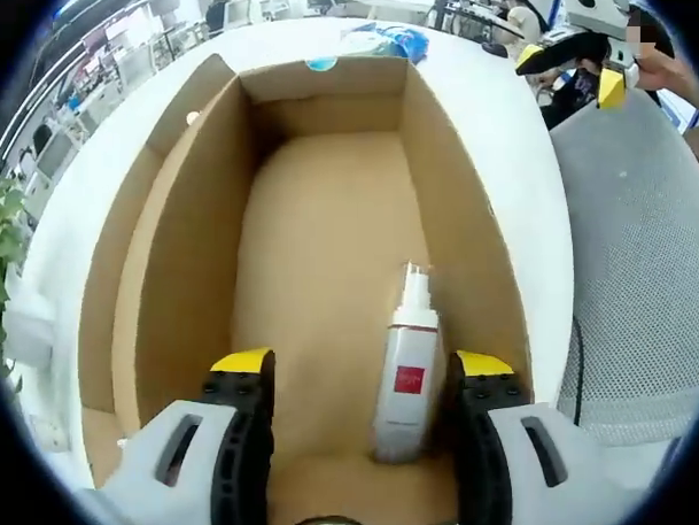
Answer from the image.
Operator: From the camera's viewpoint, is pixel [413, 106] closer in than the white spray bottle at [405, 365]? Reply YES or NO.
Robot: NO
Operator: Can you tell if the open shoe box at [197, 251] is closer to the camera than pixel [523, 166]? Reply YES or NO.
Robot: YES
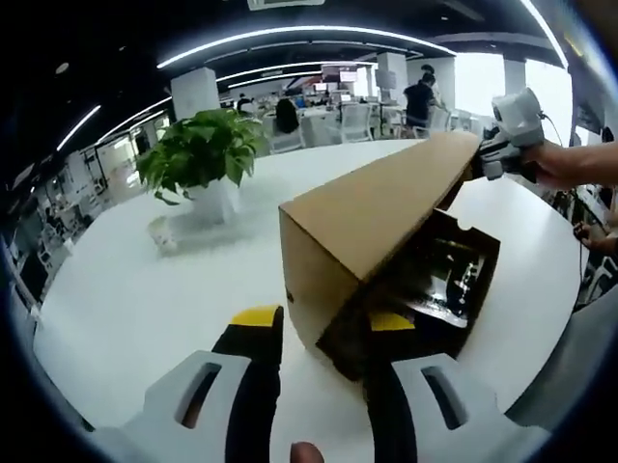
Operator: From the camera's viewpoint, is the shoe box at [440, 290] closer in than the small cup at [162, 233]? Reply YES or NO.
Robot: YES
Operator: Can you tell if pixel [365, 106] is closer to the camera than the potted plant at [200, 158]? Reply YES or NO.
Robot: NO
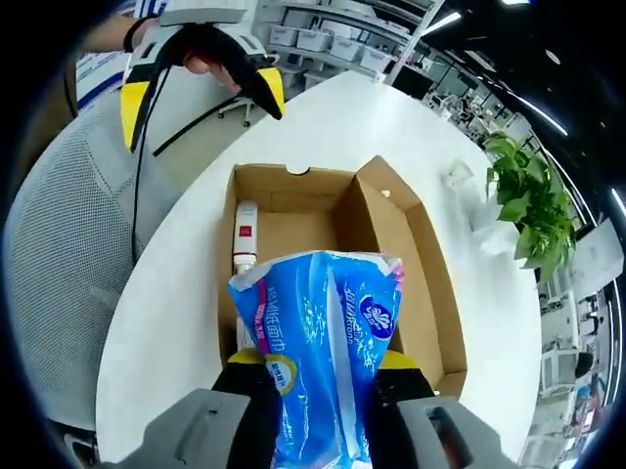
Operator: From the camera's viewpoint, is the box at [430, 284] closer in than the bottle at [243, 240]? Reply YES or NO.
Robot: NO
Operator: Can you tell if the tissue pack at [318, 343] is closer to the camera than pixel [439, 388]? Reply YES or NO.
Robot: YES
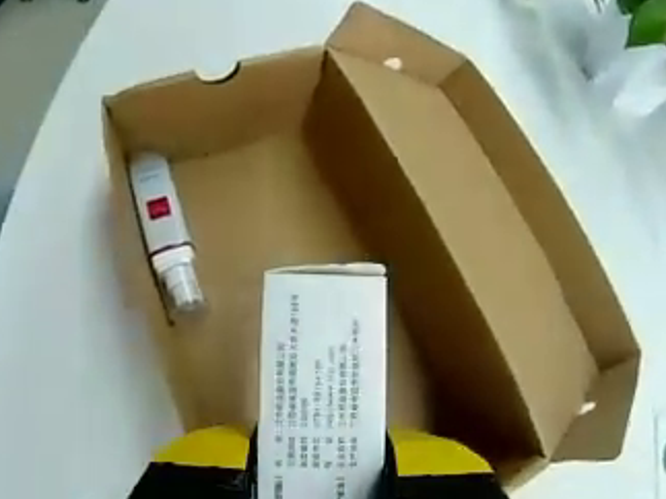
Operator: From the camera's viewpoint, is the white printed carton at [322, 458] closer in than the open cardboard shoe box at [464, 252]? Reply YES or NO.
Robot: YES
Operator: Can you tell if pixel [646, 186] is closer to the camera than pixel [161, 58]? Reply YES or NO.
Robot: NO
